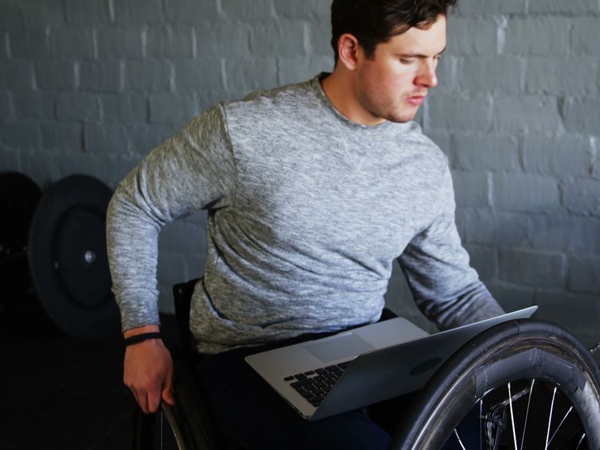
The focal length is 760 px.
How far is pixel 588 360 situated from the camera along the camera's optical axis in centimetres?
98

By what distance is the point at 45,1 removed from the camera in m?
2.84

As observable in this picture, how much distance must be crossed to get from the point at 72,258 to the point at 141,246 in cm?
139

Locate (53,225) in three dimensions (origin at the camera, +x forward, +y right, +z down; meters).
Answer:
(2.61, -0.83, 0.00)

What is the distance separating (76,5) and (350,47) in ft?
5.85

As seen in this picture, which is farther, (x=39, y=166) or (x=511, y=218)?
(x=39, y=166)

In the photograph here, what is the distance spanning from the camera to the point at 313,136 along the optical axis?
1356mm

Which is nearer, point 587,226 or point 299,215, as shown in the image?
point 299,215

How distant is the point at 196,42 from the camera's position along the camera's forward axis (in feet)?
8.53

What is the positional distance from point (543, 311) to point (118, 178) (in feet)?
5.25

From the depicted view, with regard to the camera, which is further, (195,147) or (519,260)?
(519,260)

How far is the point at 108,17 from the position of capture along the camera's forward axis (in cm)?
274

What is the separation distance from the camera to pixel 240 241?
4.51 feet

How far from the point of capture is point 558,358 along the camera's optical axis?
0.93 metres

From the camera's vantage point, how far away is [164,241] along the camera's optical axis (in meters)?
2.87

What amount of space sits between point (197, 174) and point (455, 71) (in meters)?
1.15

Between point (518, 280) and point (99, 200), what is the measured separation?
1.49 metres

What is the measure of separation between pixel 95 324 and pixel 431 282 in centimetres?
154

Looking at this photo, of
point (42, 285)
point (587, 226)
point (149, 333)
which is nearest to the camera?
point (149, 333)

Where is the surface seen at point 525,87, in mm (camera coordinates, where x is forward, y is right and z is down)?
(2127, 637, -389)

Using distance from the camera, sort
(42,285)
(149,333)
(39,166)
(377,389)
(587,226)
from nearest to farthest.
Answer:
(377,389), (149,333), (587,226), (42,285), (39,166)

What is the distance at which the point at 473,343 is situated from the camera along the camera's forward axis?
84 centimetres

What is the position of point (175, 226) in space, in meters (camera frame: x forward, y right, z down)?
(2.83, -0.46, 0.00)
